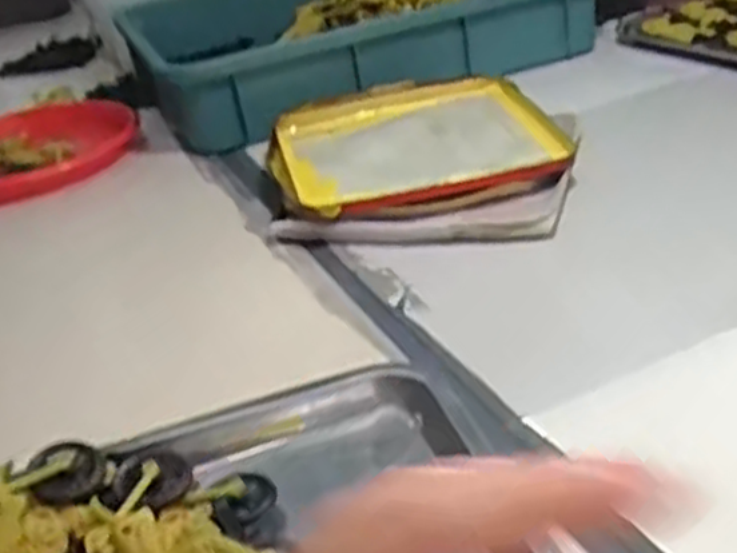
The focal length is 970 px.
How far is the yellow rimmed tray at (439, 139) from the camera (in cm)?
93.3
